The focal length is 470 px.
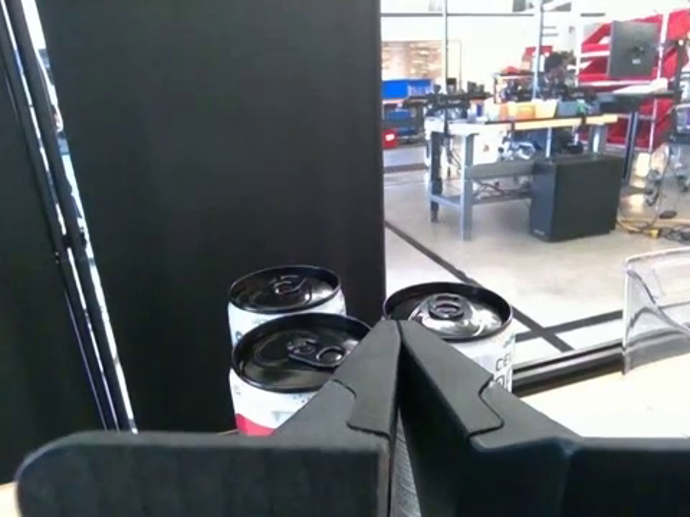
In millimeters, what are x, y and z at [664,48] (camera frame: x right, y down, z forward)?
(2693, -1772, 3804)

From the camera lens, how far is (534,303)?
2.607 m

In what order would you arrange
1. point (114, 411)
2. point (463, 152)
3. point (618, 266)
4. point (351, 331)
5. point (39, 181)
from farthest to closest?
1. point (463, 152)
2. point (618, 266)
3. point (114, 411)
4. point (39, 181)
5. point (351, 331)

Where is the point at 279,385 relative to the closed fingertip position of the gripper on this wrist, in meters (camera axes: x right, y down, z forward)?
(-0.036, 0.025, 0.055)

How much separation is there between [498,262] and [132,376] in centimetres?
285.5

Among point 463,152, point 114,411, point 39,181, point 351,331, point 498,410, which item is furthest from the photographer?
point 463,152

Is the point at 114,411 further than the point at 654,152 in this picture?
No

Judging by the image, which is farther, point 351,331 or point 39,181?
point 39,181

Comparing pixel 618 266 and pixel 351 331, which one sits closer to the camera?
pixel 351 331

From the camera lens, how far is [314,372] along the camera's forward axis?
16.7 centimetres

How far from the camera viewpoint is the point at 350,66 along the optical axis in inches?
30.68

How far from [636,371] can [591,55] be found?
4096mm

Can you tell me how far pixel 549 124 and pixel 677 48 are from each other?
1407 mm

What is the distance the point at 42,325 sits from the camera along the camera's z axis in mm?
695

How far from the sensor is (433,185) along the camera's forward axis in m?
3.725

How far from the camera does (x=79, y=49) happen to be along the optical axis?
629 mm

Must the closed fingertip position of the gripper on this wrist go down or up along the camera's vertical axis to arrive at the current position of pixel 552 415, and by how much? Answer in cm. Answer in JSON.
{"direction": "down", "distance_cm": 10.0}

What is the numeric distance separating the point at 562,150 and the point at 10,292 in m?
3.852

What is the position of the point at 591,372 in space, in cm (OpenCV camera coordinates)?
(21.4, 9.9, 39.4)

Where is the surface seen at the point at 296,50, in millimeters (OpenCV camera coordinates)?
(-75, -328, 737)

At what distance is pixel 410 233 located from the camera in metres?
3.850

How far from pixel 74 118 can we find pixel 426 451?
726 millimetres

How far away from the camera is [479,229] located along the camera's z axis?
12.829 ft

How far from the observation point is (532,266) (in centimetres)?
311.2

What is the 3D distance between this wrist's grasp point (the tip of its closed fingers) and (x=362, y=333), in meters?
0.080

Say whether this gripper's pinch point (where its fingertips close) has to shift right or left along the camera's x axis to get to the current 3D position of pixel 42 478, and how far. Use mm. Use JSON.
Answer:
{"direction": "left", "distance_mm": 37}

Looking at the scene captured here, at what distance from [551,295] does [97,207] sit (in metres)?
2.560
